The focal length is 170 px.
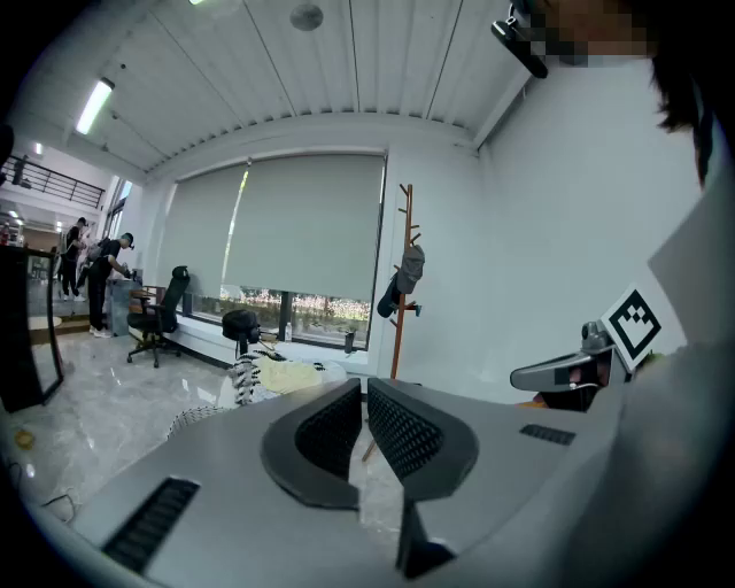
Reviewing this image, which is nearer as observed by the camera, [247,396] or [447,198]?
[247,396]

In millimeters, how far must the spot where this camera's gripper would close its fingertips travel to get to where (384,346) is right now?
1395

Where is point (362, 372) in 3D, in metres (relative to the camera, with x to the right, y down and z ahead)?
(-0.002, 0.683, 1.445)

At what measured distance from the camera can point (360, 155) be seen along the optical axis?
166.0 cm

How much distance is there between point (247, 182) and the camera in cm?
171.1

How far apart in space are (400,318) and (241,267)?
1.78 metres

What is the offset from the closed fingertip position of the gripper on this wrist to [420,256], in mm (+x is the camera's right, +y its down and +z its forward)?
(299, -256, 766)

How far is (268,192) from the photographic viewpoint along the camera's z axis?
1.70m

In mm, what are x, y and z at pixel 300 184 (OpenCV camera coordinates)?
(-694, -1240, 1685)

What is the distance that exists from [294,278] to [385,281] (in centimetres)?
90.8

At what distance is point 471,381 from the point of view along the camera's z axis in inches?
55.21

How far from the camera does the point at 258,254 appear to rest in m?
1.70

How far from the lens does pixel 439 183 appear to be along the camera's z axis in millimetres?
1450

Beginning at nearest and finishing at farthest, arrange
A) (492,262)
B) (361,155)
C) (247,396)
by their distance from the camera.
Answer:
1. (247,396)
2. (492,262)
3. (361,155)

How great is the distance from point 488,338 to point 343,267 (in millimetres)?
1508

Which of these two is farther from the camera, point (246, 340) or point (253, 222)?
point (253, 222)

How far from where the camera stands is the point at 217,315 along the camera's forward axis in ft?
6.15

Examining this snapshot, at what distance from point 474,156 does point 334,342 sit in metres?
2.59

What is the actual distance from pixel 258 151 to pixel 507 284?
302.1cm

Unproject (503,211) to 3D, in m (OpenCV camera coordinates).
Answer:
(1.251, -0.740, 1.202)

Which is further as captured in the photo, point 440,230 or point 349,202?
point 349,202

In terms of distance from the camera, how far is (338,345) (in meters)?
1.76

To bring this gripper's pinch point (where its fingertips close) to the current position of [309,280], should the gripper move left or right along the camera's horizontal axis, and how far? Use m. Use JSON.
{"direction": "left", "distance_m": 0.533}

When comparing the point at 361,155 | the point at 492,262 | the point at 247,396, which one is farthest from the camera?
the point at 361,155

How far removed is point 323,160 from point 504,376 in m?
2.75

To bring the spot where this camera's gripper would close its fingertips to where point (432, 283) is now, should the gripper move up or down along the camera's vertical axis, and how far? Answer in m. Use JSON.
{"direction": "up", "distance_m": 0.158}

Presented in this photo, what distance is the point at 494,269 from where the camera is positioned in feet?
4.41
